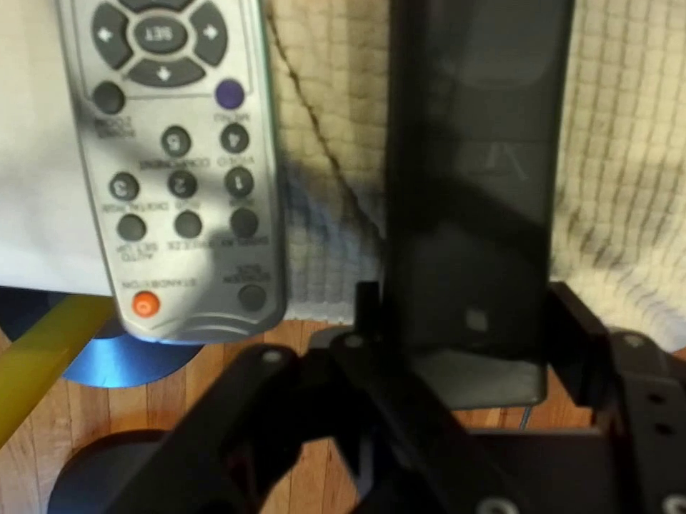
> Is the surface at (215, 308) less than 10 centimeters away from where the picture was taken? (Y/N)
N
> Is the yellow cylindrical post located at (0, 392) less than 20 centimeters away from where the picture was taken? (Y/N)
N
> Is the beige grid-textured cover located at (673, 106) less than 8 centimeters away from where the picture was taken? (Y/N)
N
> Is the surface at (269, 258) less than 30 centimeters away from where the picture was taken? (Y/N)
Y
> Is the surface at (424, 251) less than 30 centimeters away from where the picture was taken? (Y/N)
Y
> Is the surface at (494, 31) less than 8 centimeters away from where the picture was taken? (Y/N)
N
